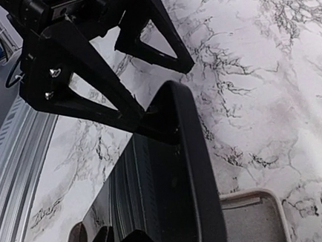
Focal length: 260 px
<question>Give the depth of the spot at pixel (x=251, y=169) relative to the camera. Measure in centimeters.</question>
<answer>17</answer>
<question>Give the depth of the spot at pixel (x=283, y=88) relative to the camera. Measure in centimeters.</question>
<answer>21</answer>
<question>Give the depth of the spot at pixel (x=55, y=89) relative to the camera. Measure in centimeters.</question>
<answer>15</answer>
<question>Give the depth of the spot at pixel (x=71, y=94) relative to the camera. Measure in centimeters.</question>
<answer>16</answer>
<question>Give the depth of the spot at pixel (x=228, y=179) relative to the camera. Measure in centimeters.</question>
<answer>17</answer>
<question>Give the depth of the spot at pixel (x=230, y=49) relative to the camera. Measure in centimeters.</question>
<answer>27</answer>
